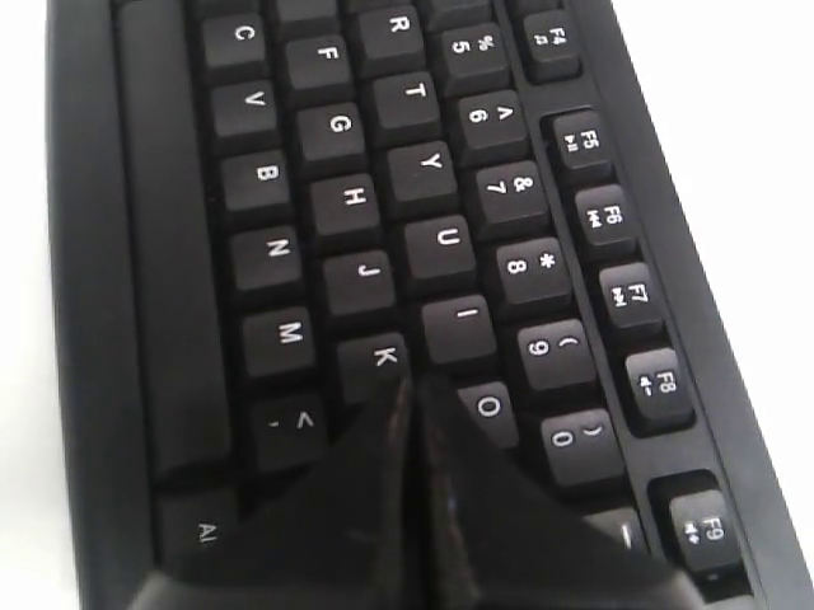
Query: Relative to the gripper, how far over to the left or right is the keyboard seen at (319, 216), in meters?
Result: 0.021 m to the left to line up with the keyboard seen at (319, 216).
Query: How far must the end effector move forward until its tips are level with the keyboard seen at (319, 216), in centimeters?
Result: 3.7 cm in the pointing direction.
